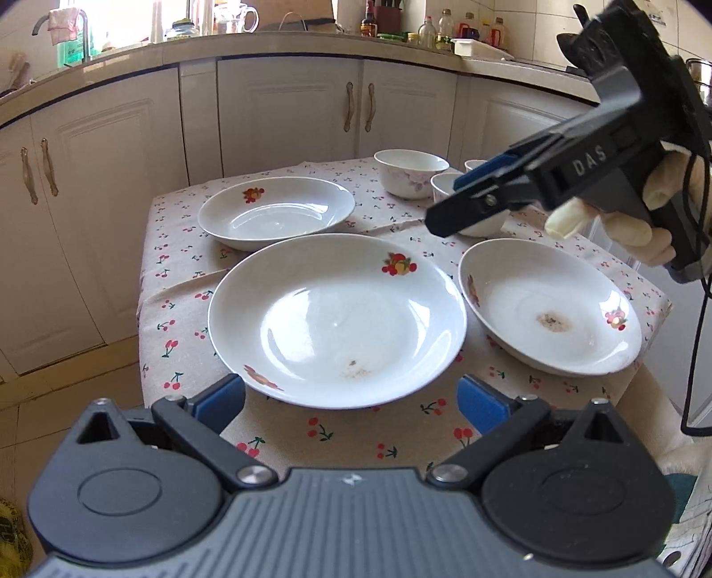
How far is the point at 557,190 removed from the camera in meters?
0.092

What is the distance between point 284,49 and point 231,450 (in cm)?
78.4

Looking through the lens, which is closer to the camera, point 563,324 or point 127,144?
point 563,324

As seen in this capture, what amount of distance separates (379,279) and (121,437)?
0.243 metres

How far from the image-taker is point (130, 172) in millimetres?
586

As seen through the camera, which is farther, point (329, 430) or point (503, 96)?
point (503, 96)

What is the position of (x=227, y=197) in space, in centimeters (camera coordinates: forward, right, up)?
(38.8, -16.0, 12.9)

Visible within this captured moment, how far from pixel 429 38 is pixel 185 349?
130.6 centimetres

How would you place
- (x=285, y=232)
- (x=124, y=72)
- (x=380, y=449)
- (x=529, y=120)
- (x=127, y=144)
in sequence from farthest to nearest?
(x=529, y=120), (x=127, y=144), (x=124, y=72), (x=285, y=232), (x=380, y=449)

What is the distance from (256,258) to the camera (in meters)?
0.261

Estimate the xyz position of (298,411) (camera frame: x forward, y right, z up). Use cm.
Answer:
(19.1, -3.3, -6.9)

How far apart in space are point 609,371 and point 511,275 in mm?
146

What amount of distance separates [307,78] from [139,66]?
0.409 metres

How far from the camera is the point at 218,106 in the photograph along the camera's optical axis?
61.6cm

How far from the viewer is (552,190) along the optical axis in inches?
3.64

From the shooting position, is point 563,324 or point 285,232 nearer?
point 563,324

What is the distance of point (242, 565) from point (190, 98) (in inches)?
31.36

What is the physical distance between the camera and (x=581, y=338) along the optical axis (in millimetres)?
235

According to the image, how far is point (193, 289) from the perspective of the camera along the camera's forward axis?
0.281 metres

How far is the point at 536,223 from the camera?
1.398ft

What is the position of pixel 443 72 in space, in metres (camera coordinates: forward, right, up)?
(0.835, 0.284, 0.708)

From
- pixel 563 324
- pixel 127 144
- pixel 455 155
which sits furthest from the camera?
pixel 455 155

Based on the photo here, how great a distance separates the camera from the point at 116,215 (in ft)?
2.032
